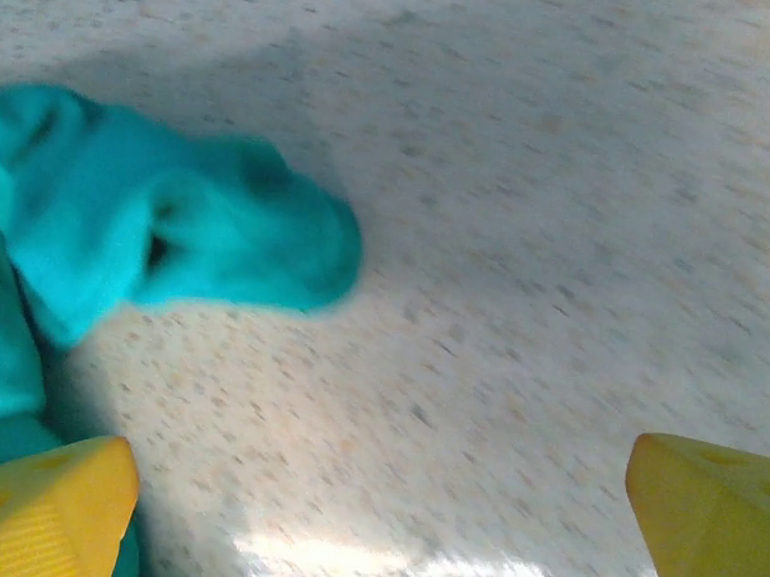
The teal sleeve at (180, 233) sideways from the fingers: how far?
Left 5.9 centimeters
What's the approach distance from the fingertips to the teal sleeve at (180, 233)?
Approximately 7.0 centimeters
